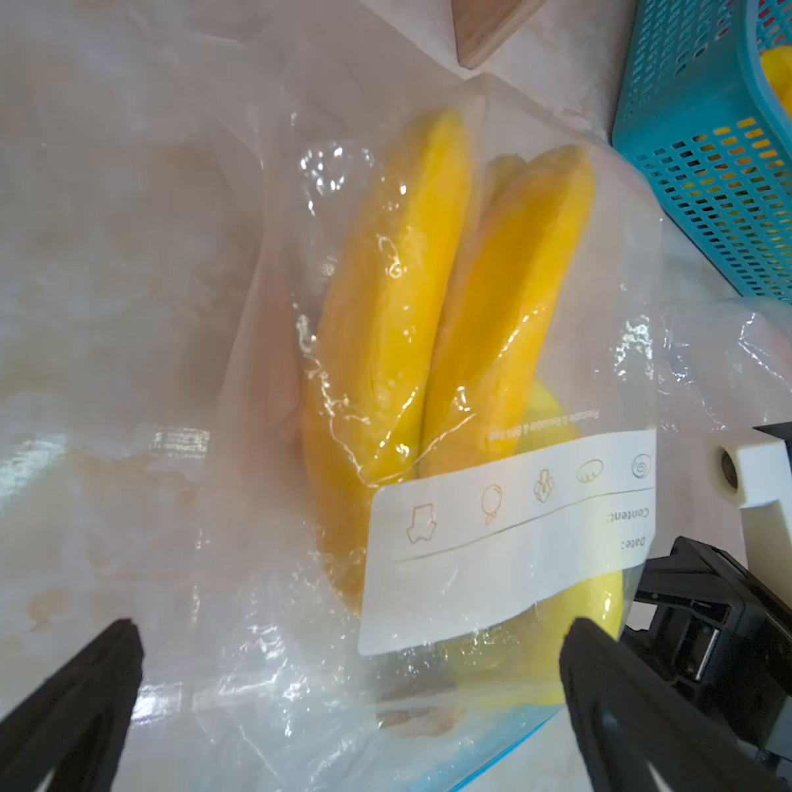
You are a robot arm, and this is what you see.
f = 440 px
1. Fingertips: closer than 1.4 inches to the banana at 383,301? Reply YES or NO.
NO
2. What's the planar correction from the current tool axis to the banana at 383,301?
Right by 0.3 inches / up by 2.1 inches
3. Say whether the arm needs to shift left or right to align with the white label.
Right
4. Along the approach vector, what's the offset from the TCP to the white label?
~1 inch
